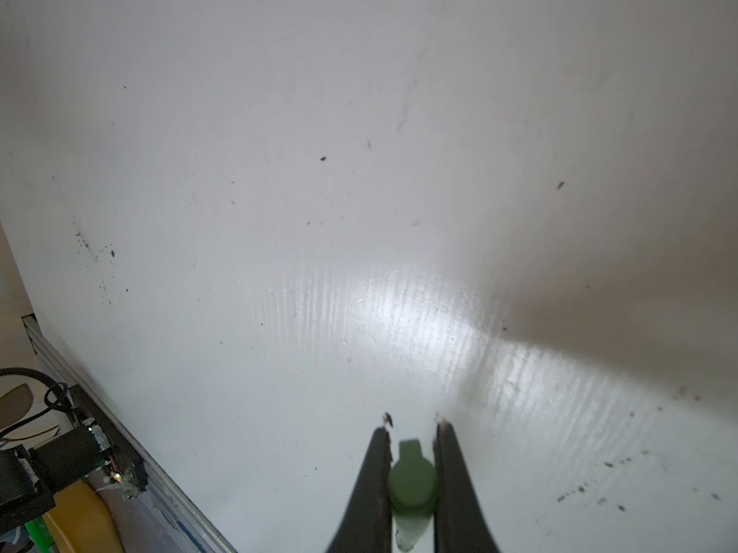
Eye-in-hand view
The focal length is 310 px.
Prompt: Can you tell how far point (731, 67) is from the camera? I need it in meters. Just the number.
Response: 0.057

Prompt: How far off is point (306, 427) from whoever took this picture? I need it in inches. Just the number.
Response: 8.1

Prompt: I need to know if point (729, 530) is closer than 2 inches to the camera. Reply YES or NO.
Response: NO

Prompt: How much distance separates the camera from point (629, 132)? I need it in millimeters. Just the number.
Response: 70

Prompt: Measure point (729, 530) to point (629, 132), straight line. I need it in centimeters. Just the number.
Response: 11.6

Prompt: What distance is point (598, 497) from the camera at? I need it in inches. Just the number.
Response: 4.1

